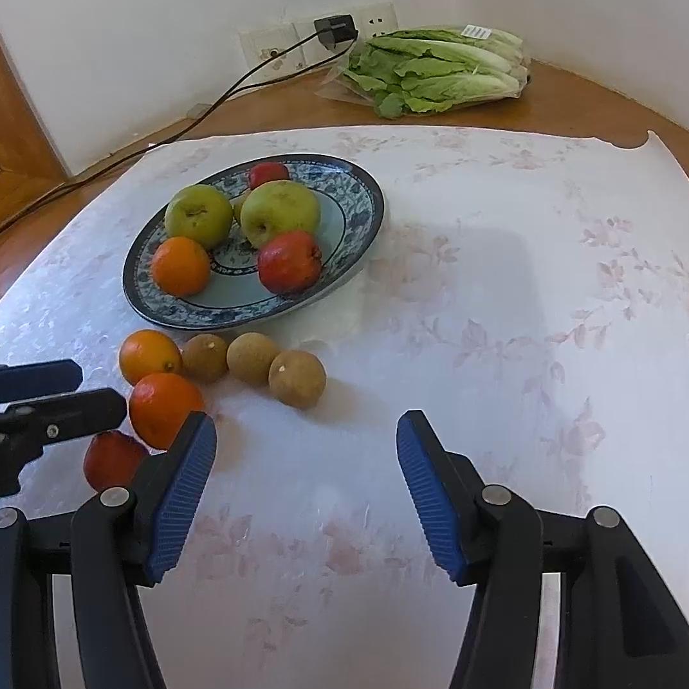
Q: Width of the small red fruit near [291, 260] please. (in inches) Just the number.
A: 1.3
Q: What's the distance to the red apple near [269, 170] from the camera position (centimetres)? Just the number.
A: 26.1
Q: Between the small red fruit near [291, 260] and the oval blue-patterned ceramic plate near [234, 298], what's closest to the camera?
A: small red fruit
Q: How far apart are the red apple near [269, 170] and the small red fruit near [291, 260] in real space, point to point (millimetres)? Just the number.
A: 103
